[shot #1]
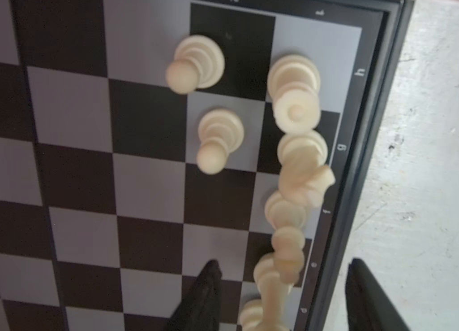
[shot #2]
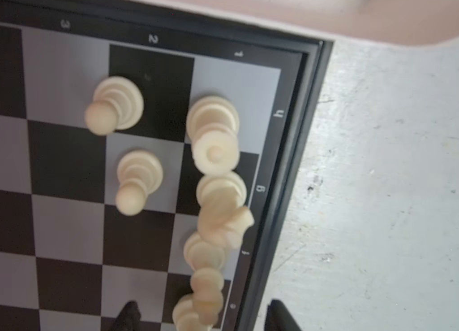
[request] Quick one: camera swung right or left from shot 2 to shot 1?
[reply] Left.
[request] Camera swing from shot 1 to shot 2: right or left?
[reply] Right.
